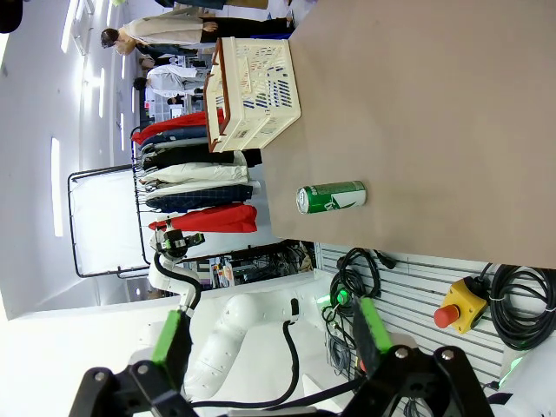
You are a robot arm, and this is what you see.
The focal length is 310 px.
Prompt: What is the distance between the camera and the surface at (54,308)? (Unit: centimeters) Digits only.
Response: 233.8

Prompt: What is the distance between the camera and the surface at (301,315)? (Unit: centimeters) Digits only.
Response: 102.9

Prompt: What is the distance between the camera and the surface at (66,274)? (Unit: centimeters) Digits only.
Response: 282.9

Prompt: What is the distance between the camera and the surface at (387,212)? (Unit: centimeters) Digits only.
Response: 54.8

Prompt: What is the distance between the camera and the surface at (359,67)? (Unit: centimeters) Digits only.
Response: 54.5

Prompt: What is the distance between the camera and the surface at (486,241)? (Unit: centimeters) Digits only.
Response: 34.5

